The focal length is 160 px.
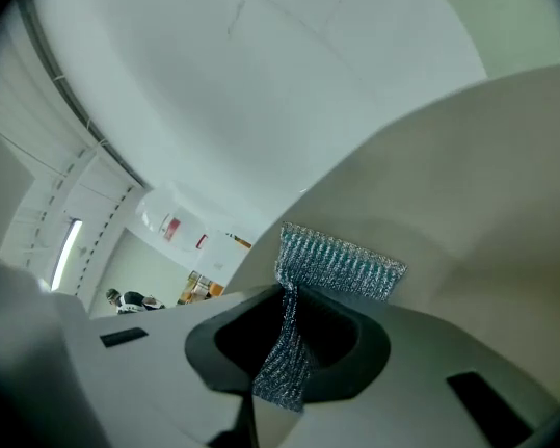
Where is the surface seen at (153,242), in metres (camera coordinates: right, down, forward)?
(-2.811, 0.459, 3.008)

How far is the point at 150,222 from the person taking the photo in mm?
877

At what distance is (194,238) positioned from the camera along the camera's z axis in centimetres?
98.3

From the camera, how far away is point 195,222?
3.321 ft

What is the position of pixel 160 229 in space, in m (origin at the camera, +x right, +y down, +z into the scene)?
(-0.774, 0.046, 0.897)

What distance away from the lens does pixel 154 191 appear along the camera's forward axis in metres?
0.879

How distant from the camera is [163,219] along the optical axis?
892 millimetres

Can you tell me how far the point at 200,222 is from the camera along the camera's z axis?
103.7cm

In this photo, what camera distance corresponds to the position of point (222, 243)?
1022 mm

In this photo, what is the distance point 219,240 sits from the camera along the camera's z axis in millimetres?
1023

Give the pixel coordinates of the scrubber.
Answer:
[337, 261]
